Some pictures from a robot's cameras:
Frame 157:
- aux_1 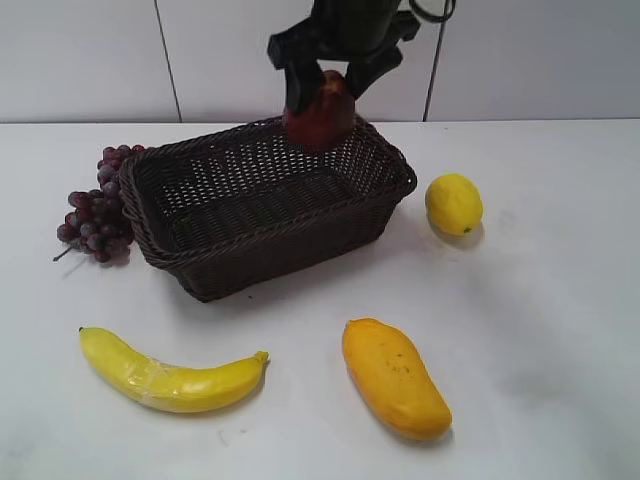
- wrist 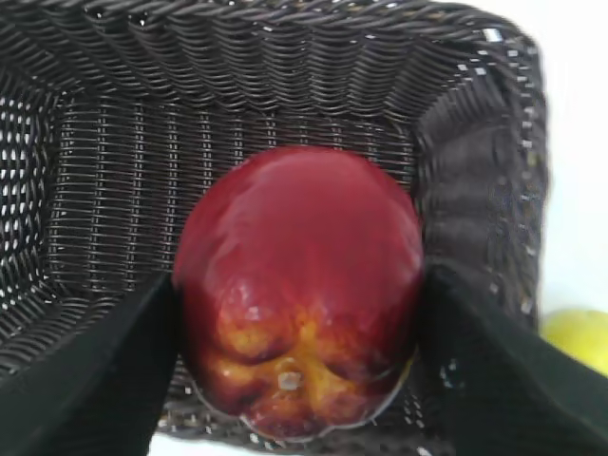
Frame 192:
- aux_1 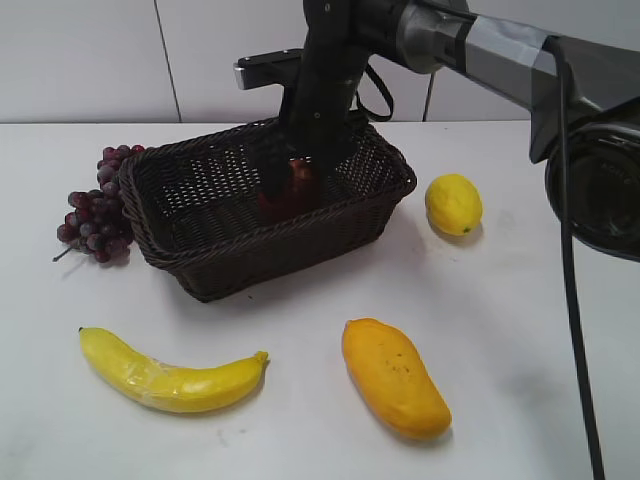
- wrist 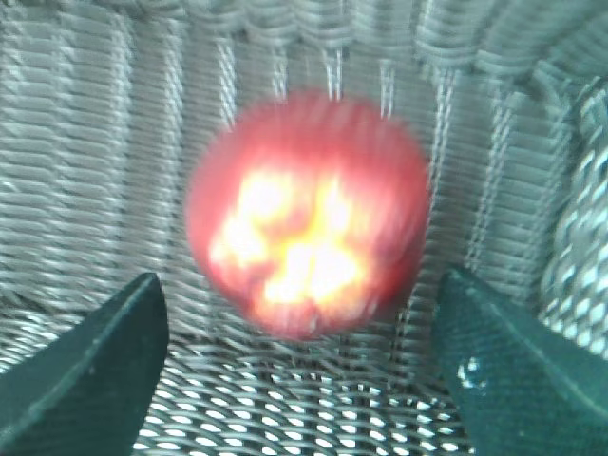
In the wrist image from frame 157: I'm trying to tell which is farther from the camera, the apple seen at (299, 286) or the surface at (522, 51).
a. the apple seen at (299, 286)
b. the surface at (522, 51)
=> b. the surface at (522, 51)
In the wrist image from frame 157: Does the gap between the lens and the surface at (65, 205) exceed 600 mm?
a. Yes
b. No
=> b. No
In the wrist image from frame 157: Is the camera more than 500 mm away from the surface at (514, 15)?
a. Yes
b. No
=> b. No
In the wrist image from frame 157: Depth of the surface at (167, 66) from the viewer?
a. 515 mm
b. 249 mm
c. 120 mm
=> b. 249 mm
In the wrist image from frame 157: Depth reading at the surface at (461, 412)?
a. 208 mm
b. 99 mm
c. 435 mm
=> b. 99 mm
